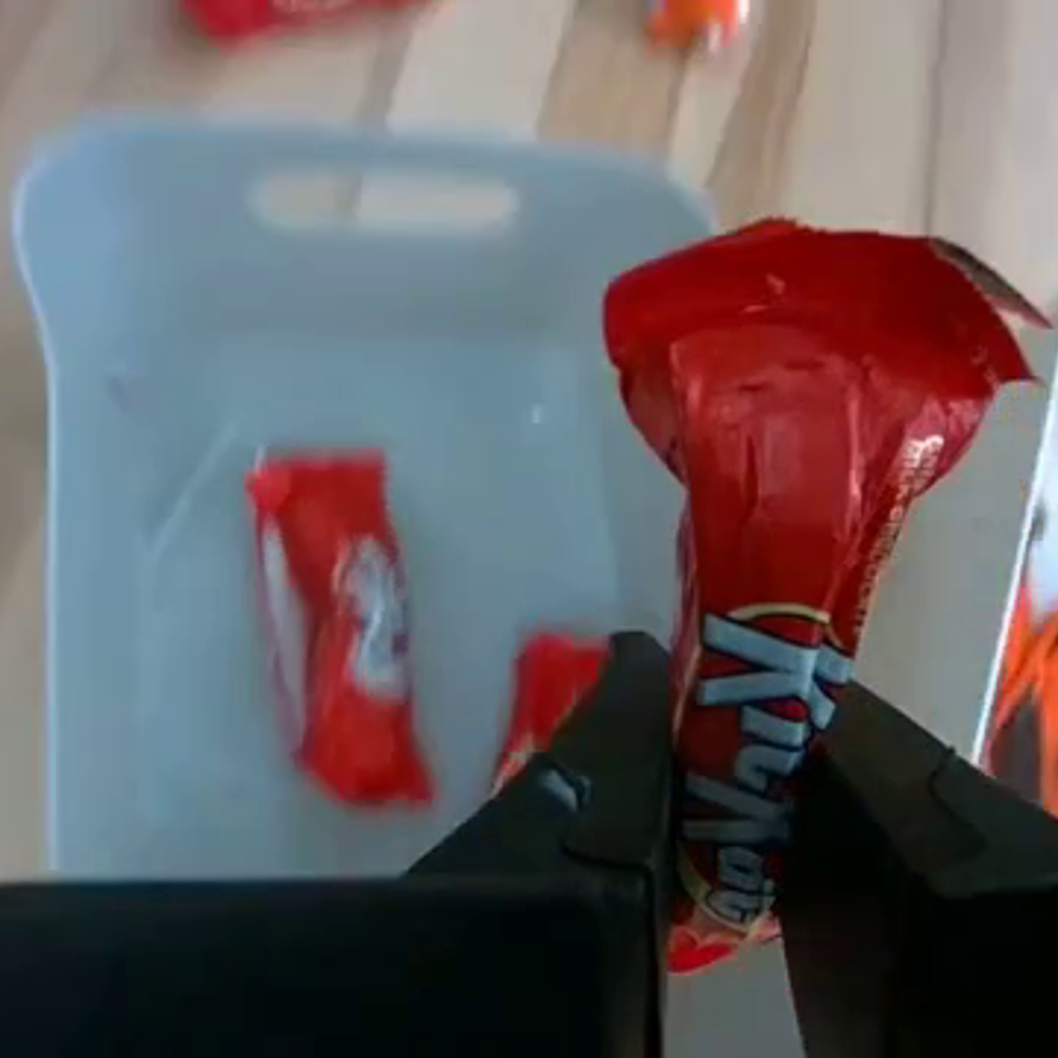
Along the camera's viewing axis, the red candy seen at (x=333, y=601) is 221 millimeters out.
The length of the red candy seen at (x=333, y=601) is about 83 millimeters.
